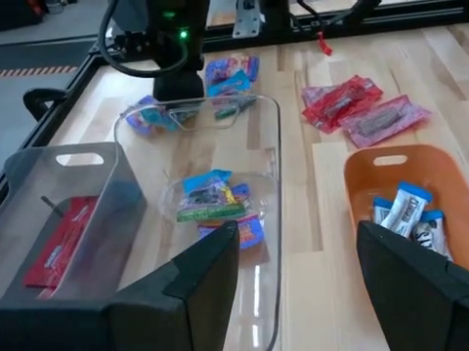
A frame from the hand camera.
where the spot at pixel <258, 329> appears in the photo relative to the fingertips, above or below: below
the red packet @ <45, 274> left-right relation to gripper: left
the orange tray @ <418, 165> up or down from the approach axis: down
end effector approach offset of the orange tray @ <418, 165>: 21.4 cm
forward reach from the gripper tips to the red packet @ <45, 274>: 17.5 cm
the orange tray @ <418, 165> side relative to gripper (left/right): right
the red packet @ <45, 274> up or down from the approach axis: down
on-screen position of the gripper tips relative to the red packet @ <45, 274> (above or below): above
